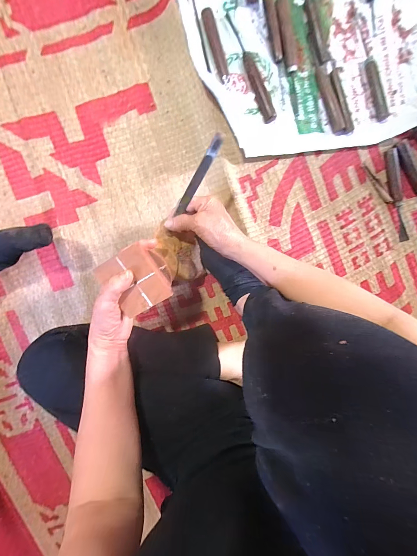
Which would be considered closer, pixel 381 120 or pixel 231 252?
pixel 231 252

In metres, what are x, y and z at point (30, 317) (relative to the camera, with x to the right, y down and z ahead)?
(-0.329, 0.073, 0.492)

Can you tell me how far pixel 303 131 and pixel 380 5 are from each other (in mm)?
240

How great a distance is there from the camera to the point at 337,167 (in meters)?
0.494

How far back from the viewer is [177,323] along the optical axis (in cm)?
51.1

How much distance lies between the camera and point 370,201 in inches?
19.87

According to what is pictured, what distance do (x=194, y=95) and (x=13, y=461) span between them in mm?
746

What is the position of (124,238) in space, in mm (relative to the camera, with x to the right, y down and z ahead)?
(-155, -72, 491)

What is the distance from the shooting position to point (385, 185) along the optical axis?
497 mm

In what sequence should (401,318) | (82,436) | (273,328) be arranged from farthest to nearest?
(82,436)
(401,318)
(273,328)

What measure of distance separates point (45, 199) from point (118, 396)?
0.359 meters

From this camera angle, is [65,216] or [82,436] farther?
[65,216]

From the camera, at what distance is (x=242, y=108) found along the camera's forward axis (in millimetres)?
468

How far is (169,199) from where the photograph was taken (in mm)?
486

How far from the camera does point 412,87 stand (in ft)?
1.569

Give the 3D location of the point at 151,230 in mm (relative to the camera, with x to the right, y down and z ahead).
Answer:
(-106, -88, 495)

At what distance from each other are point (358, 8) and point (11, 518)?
111.8 centimetres

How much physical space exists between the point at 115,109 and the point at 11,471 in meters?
0.692

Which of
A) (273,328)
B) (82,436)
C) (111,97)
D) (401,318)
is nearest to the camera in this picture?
(273,328)

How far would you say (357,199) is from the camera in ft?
1.649

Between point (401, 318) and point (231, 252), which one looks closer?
point (401, 318)

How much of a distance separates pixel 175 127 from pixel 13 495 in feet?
2.458

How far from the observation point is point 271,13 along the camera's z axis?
0.446 metres
